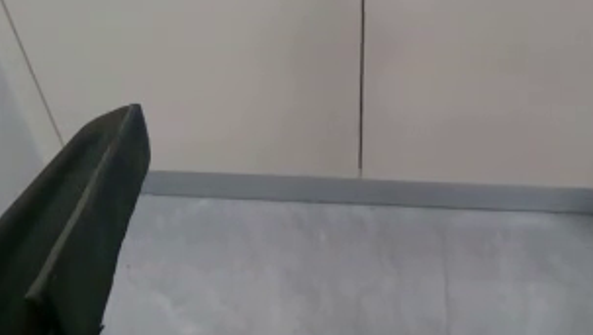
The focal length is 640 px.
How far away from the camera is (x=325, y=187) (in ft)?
3.14

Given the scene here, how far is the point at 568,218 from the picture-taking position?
3.052 ft

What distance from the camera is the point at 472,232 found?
3.042 feet

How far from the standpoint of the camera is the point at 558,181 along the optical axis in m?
0.85

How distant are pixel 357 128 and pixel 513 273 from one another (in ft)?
1.01

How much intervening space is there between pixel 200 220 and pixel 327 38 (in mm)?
380

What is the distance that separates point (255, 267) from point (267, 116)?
0.750 ft

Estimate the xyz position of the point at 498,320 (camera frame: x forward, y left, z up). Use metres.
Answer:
(0.833, -0.269, -0.203)

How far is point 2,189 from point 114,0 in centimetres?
28.2

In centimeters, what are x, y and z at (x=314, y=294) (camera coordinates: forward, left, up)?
(87.6, -2.6, -17.4)

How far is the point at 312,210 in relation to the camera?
969 millimetres

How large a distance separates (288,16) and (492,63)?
241mm

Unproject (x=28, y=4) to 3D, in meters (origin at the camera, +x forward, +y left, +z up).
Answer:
(0.722, 0.298, 0.182)

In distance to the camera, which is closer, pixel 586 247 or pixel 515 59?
pixel 515 59

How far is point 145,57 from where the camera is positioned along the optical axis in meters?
0.76

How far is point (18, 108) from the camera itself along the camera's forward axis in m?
0.83

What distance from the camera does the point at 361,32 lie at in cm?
70.9

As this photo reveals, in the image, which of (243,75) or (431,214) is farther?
(431,214)

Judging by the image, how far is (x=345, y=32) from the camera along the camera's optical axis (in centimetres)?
71.1

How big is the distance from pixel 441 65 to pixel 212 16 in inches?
10.56
